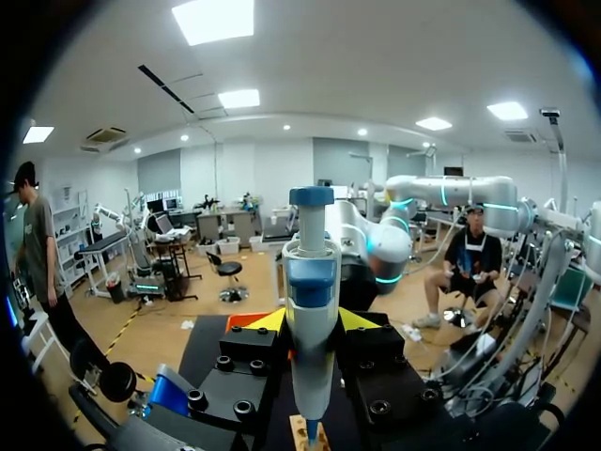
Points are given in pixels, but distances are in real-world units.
From the spot at pixel (349,101) to the spot at pixel (465,139) it is 12 ft.
The pipette located at (310,329) lies at a distance from the spot at pixel (276,168) of about 17 ft.
Of the spot at pixel (276,168) and the pipette located at (310,329), the more remote from the camera is the spot at pixel (276,168).
